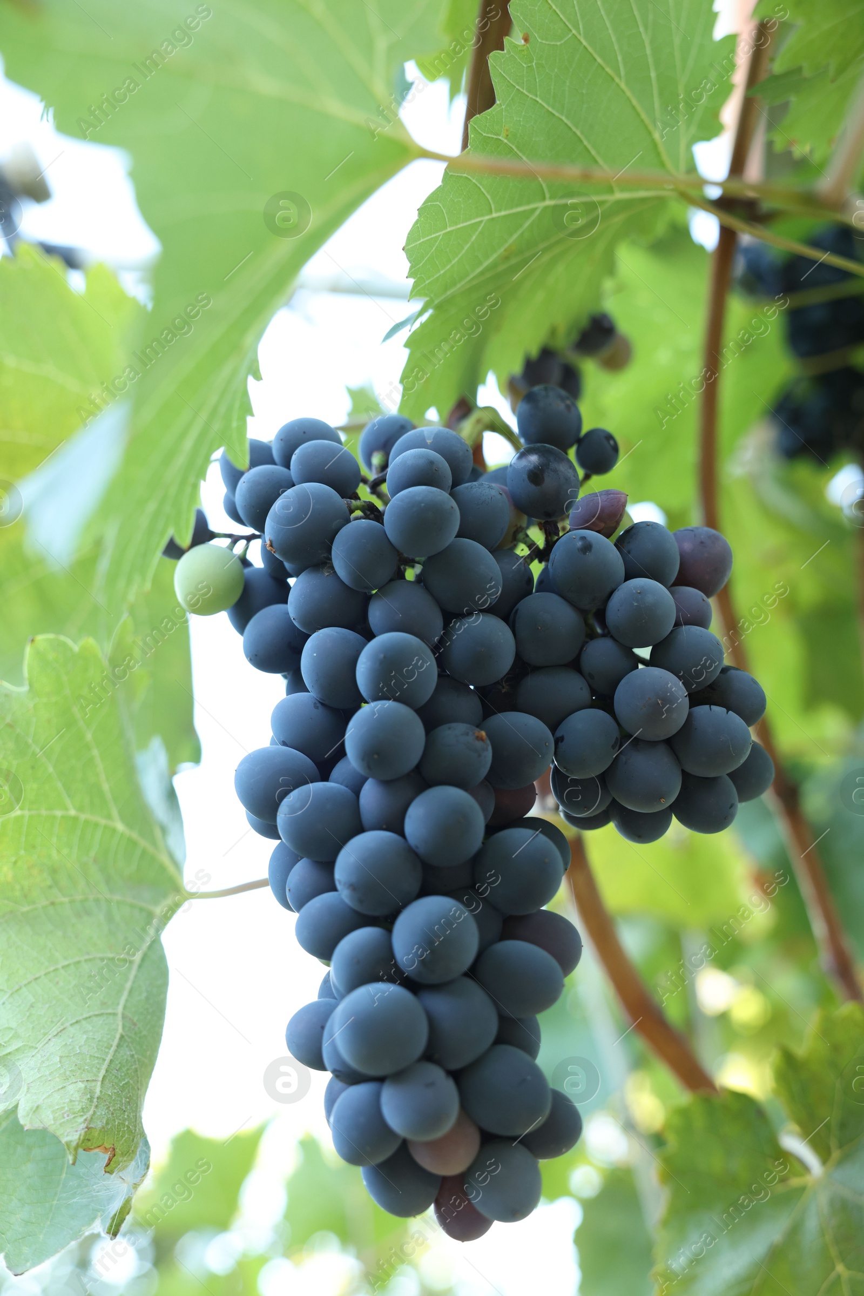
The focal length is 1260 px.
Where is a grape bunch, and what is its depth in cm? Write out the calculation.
Pixel: (457, 762)
Endpoints: (451, 1235), (464, 445)
Size in pixels = √((464 − 451)² + (1235 − 445)²) = 790 px
True size ≈ 16.5 cm
Depth = focal length × true size ÷ size in pixels = 1260 × 16.5 ÷ 790 = 26.3 cm
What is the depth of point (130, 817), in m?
0.34
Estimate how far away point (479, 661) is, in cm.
26.0
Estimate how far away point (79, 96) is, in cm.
24.0
